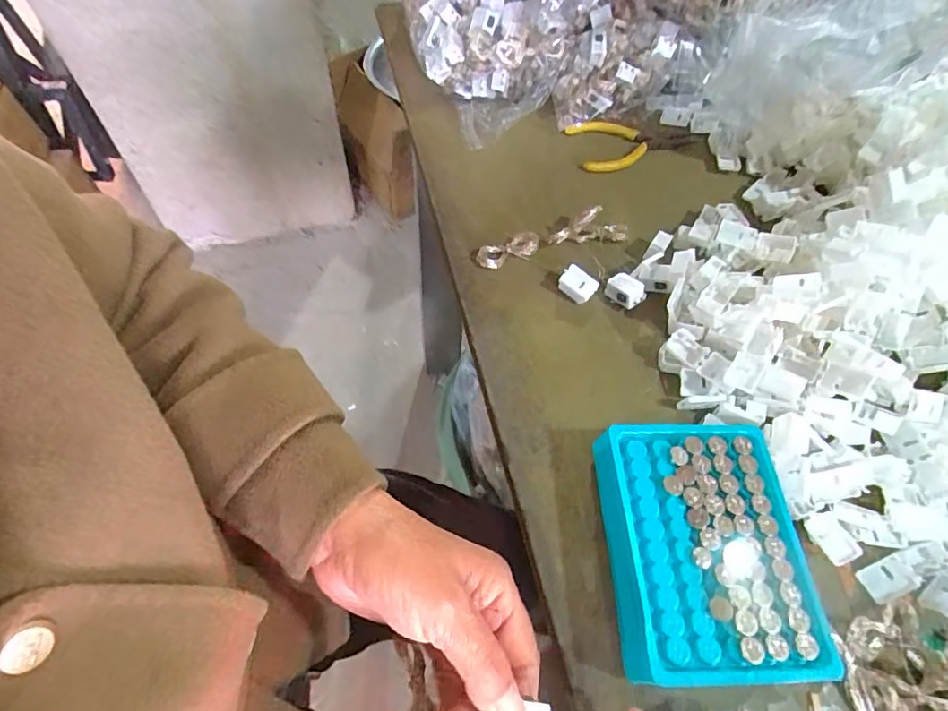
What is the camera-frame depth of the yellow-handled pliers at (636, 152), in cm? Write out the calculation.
Edges: (564, 134), (701, 135)
Physical size across the line of sight ≈ 13.0 cm
Size in the image = sqrt((701 - 564)^2 + (135 - 134)^2) = 137 px
Focal length ≈ 520 px
Depth = focal length * physical size / size in the image = 520 * 13.0 / 137 = 49.3 cm
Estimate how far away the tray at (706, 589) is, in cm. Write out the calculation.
Edges: (718, 426), (718, 686)
Physical size across the line of sight ≈ 14.5 cm
Size in the image = 686 - 426 = 260 px
Depth = focal length * physical size / size in the image = 520 * 14.5 / 260 = 29.0 cm
